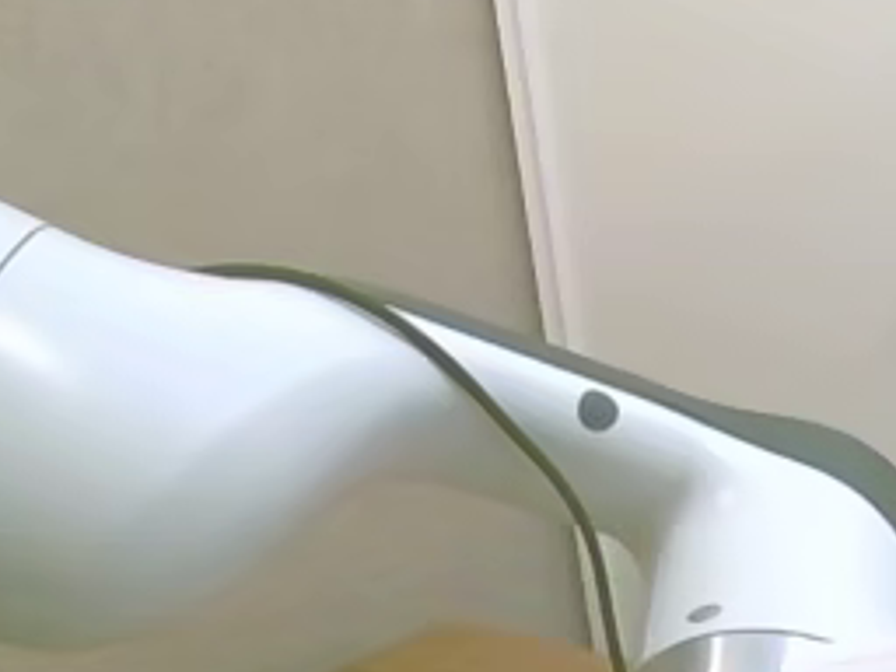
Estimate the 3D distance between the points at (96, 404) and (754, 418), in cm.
22.7
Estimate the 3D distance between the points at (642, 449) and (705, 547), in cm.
3.9
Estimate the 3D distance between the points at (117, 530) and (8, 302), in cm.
6.0
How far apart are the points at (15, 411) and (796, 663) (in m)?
0.223
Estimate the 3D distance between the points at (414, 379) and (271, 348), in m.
0.053
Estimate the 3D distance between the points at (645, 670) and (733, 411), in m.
0.099
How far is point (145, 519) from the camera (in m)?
0.334
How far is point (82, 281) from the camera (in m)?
0.343
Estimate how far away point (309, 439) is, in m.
0.373
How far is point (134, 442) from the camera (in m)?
0.332
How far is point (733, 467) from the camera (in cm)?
46.5
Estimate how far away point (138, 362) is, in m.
0.339
